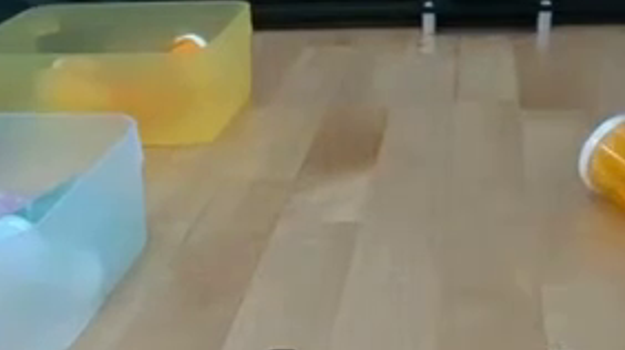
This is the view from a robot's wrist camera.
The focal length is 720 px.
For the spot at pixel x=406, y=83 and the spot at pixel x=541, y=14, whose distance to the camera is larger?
The spot at pixel x=541, y=14.
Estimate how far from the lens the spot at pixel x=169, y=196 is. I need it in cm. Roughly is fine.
45 centimeters.
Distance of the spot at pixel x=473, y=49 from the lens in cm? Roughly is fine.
65 centimeters.
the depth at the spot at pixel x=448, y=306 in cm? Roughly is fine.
33 centimeters.
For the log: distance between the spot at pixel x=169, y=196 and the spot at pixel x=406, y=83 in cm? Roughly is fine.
23 centimeters.
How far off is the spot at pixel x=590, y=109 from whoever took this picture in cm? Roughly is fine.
52 centimeters.
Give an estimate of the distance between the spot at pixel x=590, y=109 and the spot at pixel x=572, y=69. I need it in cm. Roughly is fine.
8 centimeters.
